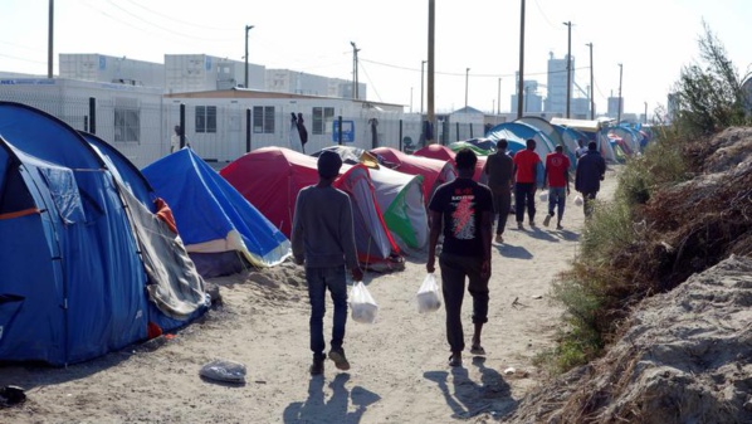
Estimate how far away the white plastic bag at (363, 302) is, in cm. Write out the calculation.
Opposite edges: (360, 281), (367, 324)
Physical size ~ 37.0 cm
Size in pixels = sqrt((367 - 360)**2 + (324 - 281)**2) = 44 px
Focal length ~ 980 px
Depth = focal length * physical size / size in pixels = 980 * 37.0 / 44 = 824.1 cm
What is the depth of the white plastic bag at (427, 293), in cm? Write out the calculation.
Opposite edges: (427, 273), (434, 311)
Physical size ~ 34.0 cm
Size in pixels = sqrt((434 - 427)**2 + (311 - 273)**2) = 39 px
Depth = focal length * physical size / size in pixels = 980 * 34.0 / 39 = 854.4 cm
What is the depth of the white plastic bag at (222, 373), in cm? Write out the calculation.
Opposite edges: (199, 369), (246, 374)
Physical size ~ 38.9 cm
Size in pixels = sqrt((246 - 199)**2 + (374 - 369)**2) = 47 px
Depth = focal length * physical size / size in pixels = 980 * 38.9 / 47 = 811.1 cm
